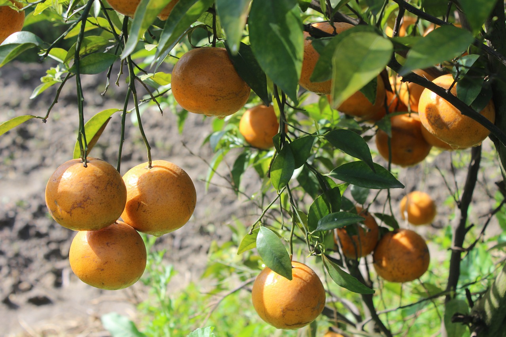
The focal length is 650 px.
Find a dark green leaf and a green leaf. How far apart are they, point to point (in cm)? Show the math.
Dark green leaf: at (366, 176), depth ≈ 67.4 cm
Green leaf: at (357, 63), depth ≈ 44.8 cm
Difference in the image plane ≈ 9.2 cm
Depth difference = 67.4 - 44.8 = 22.6 cm
Straight-line distance = √(difference in the image plane² + depth difference²) = √(9.2² + 22.6²) = 24.4 cm
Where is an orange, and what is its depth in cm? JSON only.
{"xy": [85, 194], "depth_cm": 60.0}
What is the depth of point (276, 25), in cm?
48.7
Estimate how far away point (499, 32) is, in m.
0.689
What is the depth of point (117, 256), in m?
0.645
